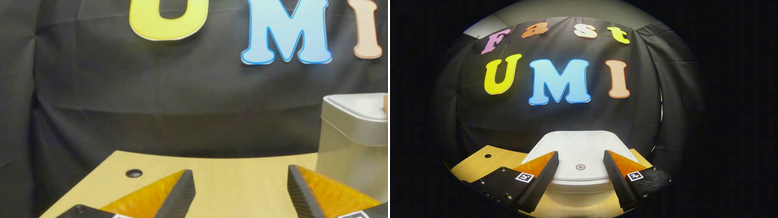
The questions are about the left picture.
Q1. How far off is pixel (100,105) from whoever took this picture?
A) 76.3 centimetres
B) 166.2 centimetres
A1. A

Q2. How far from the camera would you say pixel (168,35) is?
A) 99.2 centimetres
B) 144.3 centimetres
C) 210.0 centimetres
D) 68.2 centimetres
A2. D

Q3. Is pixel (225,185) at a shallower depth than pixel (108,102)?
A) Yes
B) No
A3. A

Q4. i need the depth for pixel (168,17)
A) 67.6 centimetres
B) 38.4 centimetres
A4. A

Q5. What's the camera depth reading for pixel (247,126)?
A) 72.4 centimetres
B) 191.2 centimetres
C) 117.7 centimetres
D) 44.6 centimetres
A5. A

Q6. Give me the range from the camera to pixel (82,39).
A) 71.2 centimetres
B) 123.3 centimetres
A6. A

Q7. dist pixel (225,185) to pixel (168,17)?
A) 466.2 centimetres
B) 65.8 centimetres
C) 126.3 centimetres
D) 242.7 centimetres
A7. B

